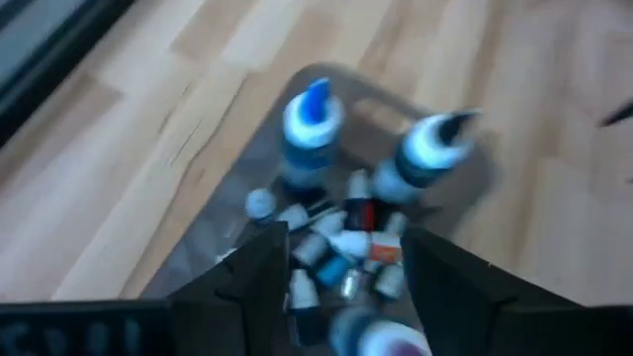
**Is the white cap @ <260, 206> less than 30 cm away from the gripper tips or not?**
Yes.

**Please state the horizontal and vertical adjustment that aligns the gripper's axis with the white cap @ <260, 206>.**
5.2 cm left / 3.9 cm down.

